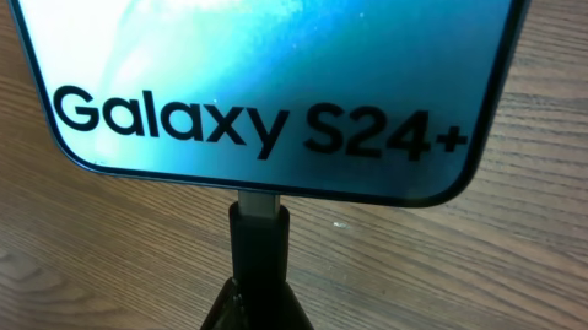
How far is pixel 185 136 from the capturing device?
66 millimetres

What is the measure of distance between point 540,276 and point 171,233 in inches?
10.81

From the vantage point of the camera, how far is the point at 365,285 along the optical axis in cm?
29.9

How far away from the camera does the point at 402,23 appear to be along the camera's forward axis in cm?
5.5

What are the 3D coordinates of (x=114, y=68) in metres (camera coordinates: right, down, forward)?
(-0.028, -0.015, 0.061)

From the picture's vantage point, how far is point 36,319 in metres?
0.36

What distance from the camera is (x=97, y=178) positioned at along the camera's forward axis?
352mm

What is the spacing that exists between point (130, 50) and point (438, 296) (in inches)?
11.18

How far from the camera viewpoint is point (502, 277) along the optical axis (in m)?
0.28

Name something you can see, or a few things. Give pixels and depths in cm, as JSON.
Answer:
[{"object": "phone", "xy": [271, 46], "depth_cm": 5.7}, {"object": "charger", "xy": [260, 241], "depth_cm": 8.4}]

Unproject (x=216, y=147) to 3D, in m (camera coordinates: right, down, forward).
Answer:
(-0.013, -0.003, 0.066)

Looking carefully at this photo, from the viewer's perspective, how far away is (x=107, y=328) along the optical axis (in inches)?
13.53

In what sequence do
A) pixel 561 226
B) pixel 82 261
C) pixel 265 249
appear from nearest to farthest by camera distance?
1. pixel 265 249
2. pixel 561 226
3. pixel 82 261

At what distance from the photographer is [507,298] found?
0.917ft

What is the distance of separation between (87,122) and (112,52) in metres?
0.01

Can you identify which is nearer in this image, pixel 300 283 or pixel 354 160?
pixel 354 160

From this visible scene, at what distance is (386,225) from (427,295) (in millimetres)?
56

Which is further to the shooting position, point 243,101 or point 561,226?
point 561,226
